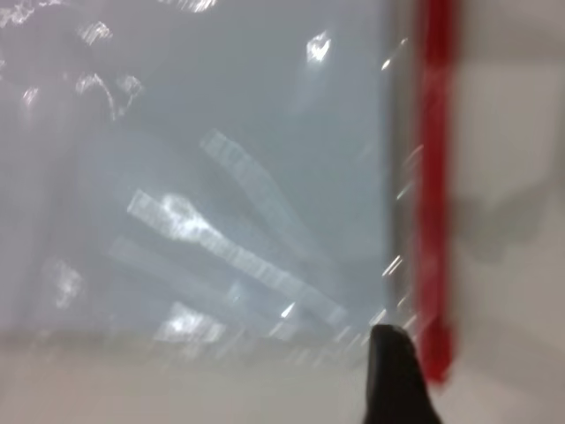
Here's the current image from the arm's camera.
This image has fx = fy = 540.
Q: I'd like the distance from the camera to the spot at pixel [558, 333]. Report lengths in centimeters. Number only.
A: 16.1
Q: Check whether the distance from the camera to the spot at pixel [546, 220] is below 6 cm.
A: no
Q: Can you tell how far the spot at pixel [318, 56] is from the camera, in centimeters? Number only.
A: 15.1
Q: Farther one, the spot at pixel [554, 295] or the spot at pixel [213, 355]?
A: spot at pixel [213, 355]
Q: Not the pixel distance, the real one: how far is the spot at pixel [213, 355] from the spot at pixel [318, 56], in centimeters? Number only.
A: 10.6
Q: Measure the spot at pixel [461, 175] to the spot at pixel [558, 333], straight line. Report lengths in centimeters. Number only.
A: 5.6
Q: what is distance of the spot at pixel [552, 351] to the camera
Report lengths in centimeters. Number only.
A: 16.2
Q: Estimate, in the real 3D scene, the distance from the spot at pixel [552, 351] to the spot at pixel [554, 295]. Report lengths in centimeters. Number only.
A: 1.8
